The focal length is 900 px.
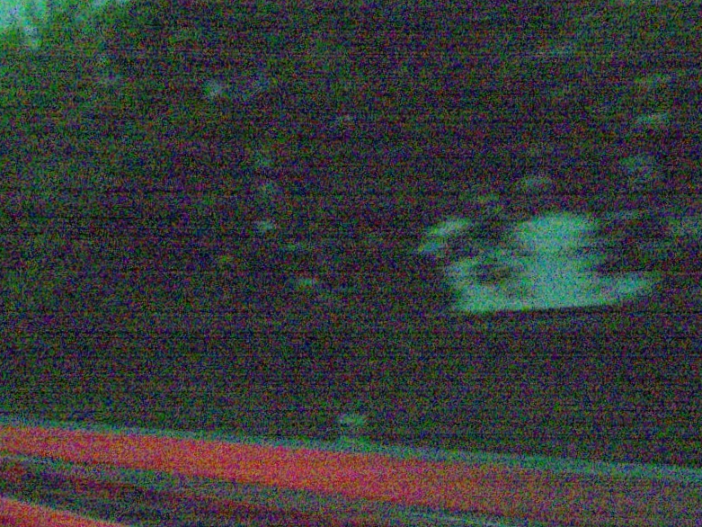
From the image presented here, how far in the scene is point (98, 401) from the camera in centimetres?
3487

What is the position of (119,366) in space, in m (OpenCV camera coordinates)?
(-8.35, 3.73, 34.02)

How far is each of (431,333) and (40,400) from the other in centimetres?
2109

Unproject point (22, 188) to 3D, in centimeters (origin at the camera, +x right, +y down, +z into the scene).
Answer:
(-1130, -245, 3335)

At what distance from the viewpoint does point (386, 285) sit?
77.1 ft

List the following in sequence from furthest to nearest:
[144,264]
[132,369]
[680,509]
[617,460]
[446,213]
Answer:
[132,369], [144,264], [446,213], [617,460], [680,509]

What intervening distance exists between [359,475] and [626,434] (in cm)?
564

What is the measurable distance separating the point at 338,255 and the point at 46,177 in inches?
548

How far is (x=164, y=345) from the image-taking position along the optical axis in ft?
106

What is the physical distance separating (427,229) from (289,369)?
5.84 m

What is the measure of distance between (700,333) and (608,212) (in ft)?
10.6

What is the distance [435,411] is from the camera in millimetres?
22088

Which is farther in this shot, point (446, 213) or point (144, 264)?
point (144, 264)

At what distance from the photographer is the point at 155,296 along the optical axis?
112 ft

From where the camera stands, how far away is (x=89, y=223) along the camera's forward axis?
1305 inches

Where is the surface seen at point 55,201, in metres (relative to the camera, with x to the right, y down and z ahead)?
(-10.55, -2.08, 34.42)

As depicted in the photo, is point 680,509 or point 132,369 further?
point 132,369

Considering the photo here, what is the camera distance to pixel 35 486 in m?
13.9

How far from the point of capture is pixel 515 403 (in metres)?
20.7

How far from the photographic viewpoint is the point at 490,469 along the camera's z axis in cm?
1848

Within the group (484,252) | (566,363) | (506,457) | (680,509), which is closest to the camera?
(680,509)

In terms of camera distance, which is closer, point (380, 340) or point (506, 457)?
point (506, 457)

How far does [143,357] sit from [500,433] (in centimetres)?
1705
